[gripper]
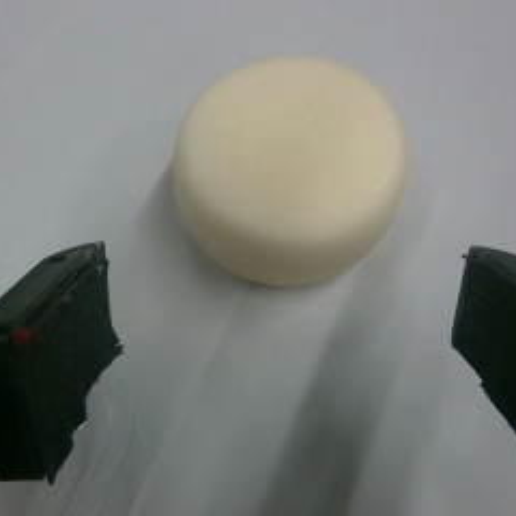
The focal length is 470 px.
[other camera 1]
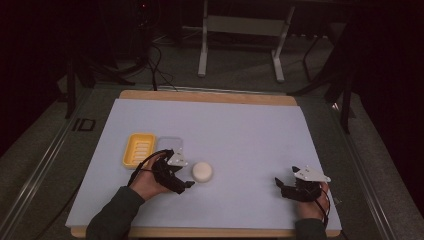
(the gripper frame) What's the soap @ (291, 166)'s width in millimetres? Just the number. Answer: 61
